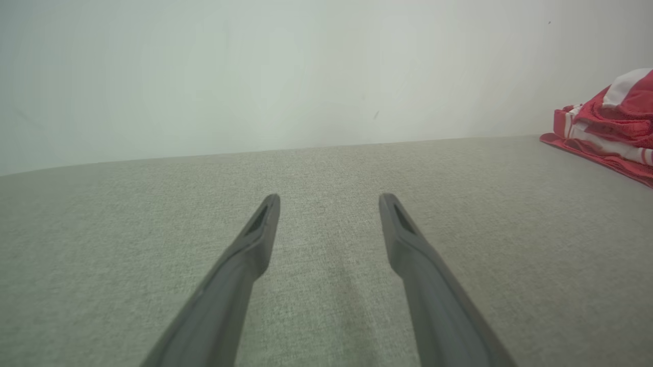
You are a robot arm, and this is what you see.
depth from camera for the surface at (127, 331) Close to 11.9 centimeters.
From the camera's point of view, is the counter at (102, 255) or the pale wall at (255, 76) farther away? I think the pale wall.
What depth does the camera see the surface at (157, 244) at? The camera is 16.9 centimeters from the surface at (157, 244).
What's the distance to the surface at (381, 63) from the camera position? Estimated at 46.9 centimeters.
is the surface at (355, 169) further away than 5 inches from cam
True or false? true
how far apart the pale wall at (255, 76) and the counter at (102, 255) About 36.4 centimeters, straight-line.
